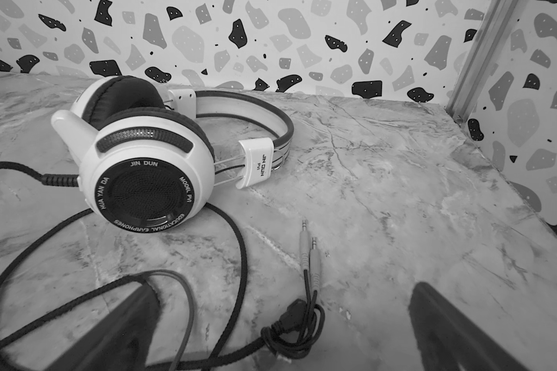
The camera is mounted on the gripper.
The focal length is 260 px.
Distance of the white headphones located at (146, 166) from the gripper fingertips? Measured from the fingertips, the white headphones located at (146, 166) is 13.5 centimetres away.
